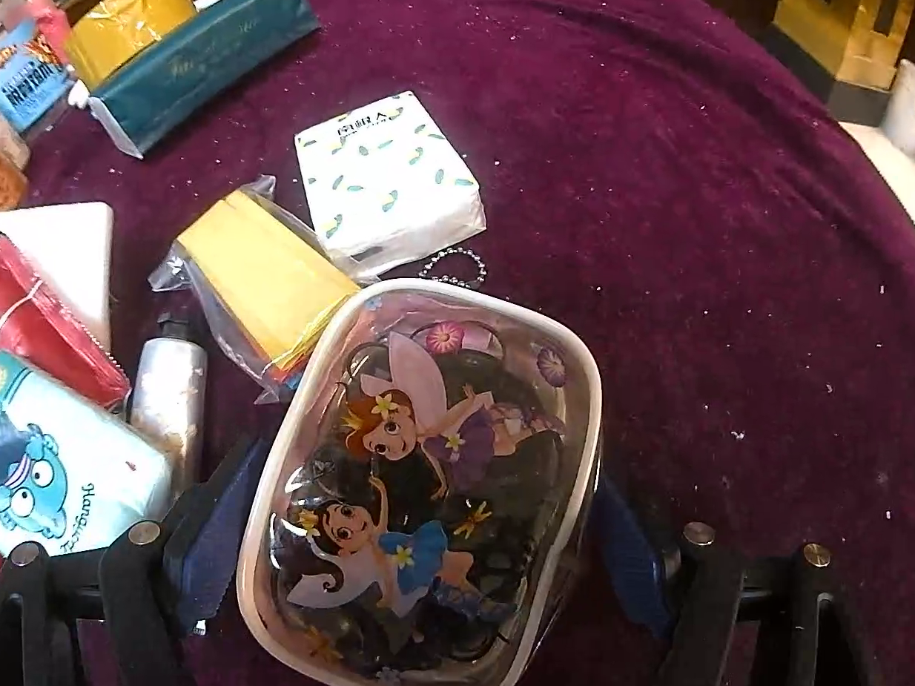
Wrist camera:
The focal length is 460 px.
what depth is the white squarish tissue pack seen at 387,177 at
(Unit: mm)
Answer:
149
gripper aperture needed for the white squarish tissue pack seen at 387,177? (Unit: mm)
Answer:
54
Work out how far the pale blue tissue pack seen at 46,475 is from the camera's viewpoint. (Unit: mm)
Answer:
90
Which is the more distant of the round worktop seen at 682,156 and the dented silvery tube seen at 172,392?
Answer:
round worktop
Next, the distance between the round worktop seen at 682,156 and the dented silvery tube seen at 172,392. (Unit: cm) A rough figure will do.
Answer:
22
